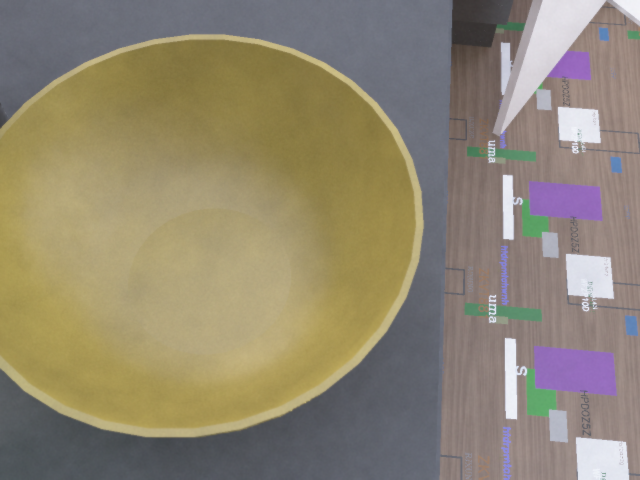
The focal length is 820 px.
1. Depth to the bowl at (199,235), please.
About 0.396 meters.
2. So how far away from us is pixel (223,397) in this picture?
About 0.342 meters.
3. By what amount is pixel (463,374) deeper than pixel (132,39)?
About 0.757 meters.
